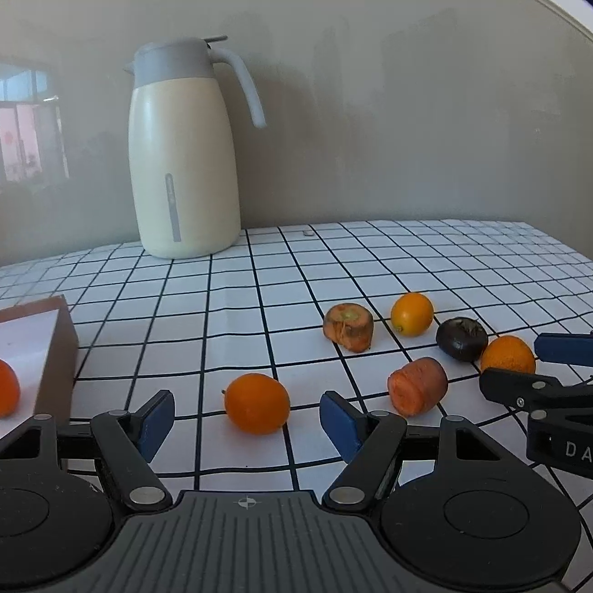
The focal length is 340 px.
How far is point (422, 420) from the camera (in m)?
0.172
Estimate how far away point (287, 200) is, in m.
0.500
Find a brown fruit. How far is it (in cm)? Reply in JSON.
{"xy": [347, 322], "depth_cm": 22.7}
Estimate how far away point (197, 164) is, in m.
0.357
